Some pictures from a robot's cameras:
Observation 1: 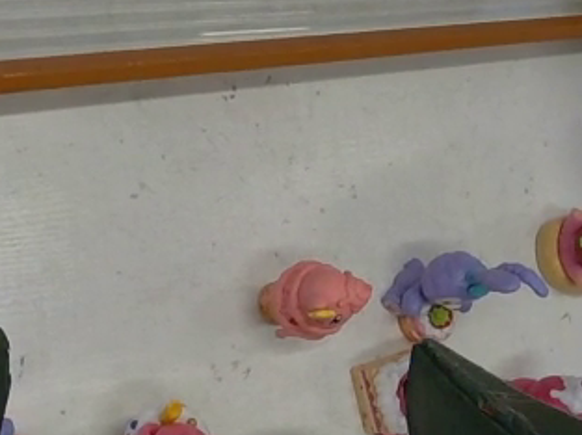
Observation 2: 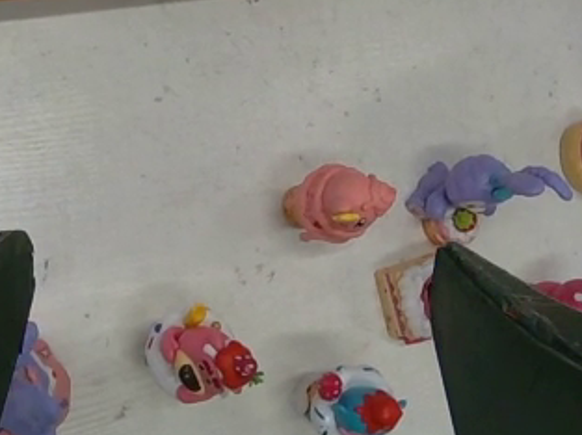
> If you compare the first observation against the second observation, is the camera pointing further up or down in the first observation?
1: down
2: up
2
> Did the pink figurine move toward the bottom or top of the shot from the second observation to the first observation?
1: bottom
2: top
1
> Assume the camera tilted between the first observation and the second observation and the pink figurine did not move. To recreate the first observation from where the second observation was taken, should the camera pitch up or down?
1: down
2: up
2
